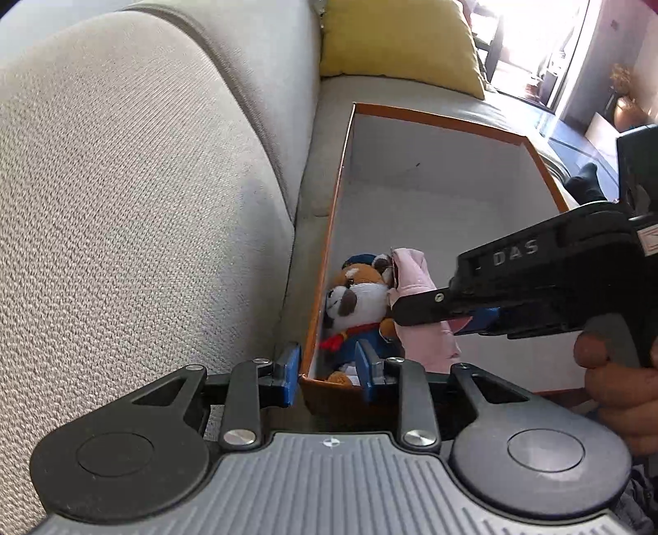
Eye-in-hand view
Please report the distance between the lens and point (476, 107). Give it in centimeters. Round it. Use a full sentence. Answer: From the lens, point (476, 107) is about 55 cm away.
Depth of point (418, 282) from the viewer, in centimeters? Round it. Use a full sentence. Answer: Judging by eye, point (418, 282) is 20 cm from the camera.
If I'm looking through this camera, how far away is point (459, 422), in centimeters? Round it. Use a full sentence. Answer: Measured from the camera, point (459, 422) is 8 cm away.
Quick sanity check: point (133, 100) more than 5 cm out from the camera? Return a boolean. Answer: true
